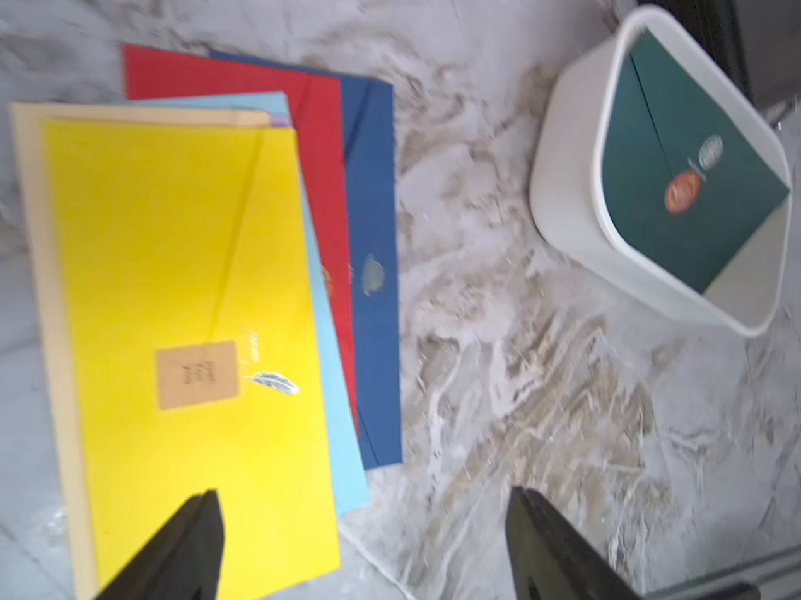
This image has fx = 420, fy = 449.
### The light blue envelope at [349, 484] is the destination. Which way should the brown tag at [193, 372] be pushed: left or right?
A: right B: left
A

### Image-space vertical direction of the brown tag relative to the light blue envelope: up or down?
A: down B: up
B

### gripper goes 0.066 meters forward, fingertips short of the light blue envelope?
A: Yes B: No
A

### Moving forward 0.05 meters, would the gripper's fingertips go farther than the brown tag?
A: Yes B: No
B

